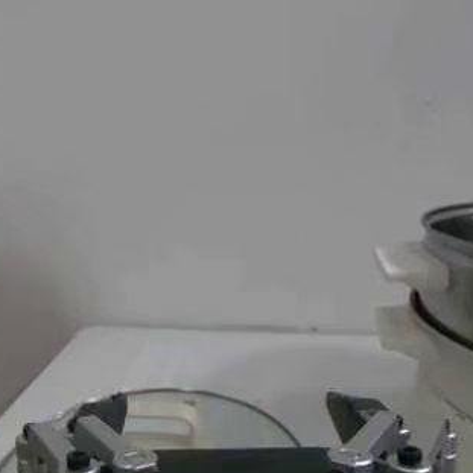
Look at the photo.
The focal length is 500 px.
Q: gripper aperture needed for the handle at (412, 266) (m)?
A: 0.046 metres wide.
